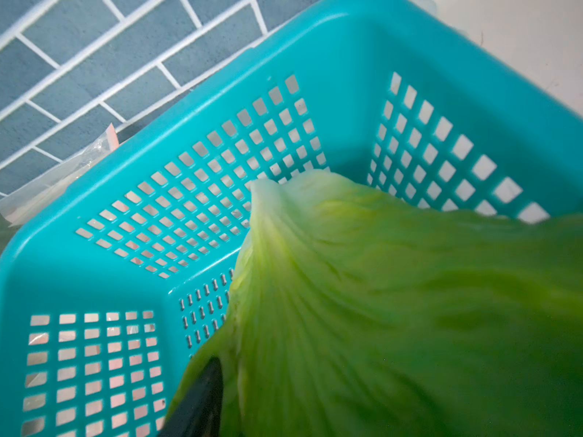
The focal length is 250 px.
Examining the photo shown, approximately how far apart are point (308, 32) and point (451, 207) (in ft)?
0.334

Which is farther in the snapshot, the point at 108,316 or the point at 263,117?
the point at 108,316

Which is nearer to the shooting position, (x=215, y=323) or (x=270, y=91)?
(x=270, y=91)

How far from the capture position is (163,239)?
0.176 m

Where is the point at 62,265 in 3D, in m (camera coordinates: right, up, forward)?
(-0.147, -0.028, 0.147)

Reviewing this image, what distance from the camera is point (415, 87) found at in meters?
0.109

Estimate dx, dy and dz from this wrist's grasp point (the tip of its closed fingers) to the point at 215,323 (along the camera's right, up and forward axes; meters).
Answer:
(-0.054, -0.024, 0.094)

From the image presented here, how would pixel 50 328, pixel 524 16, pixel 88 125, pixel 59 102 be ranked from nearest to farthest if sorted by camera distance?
pixel 50 328
pixel 524 16
pixel 59 102
pixel 88 125

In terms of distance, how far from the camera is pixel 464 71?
8.9 centimetres

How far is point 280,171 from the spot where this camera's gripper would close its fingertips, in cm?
11.4

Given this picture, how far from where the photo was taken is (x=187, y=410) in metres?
0.065

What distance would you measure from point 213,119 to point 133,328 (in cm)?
16.4

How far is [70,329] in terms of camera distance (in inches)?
5.62

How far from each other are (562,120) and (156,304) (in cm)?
24.3

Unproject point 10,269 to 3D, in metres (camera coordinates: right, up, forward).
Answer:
(-0.164, -0.028, 0.131)

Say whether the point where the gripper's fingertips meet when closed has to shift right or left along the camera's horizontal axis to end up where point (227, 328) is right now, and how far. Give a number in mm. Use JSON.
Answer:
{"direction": "left", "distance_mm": 21}

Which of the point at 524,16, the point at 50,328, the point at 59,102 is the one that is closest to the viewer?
the point at 50,328

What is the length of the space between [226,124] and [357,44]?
0.076 m

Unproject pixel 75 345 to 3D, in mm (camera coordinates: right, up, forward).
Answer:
(-135, -74, 142)

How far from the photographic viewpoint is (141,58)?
269 mm

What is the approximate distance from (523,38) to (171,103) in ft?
1.170

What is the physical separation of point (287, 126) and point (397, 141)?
0.062m

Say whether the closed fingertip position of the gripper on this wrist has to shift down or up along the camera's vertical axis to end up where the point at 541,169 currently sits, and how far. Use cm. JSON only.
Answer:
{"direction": "up", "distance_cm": 6.7}

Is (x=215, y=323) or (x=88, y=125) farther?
(x=88, y=125)

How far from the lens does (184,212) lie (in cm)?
16.7

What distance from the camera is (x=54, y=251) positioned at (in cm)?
14.2

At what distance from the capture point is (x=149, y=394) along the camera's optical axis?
162 millimetres
